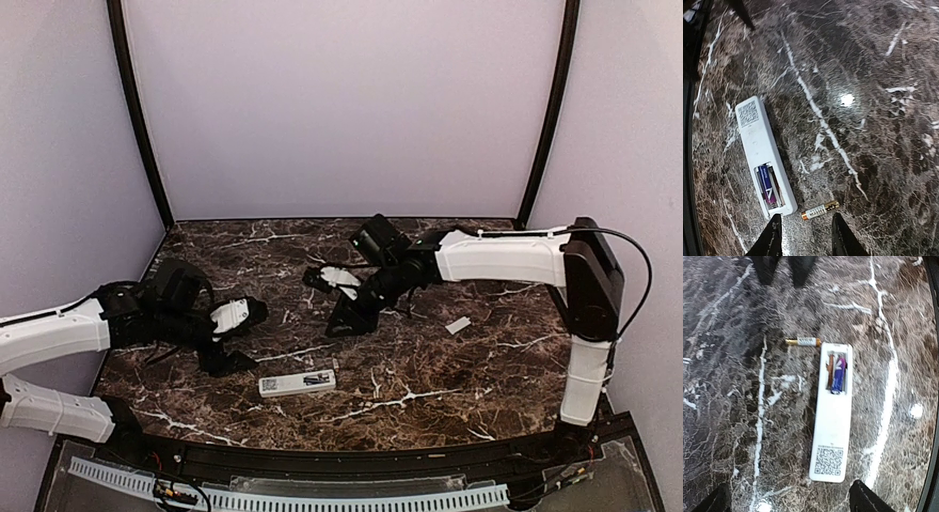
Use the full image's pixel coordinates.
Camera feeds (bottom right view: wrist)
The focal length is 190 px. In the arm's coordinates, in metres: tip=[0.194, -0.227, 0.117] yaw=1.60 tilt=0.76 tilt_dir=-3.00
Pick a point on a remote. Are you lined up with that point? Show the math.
Remote: pixel (832, 424)
Where the gripper would land if it went straight down: (800, 473)
Gap right in the image: about 0.033 m
Gap up in the image: about 0.049 m
Image right, in the arm's axes = (cos(yaw), sin(yaw)) = (cos(1.60), sin(1.60)) = (-0.029, 1.000)
Image up, in the arm's axes = (-sin(yaw), cos(yaw)) = (-1.000, -0.029)
Move = gap right * image right + gap up * image up = 0.033 * (-0.029, 1.000) + 0.049 * (-1.000, -0.029) = (-0.050, 0.032) m
Target = tip + move = (0.194, -0.227) + (-0.050, 0.032) = (0.144, -0.195) m
Length of the move = sqrt((-0.050)^2 + 0.032^2) = 0.059 m
Lined up (within 0.02 m)? 0.059 >= 0.02, so no
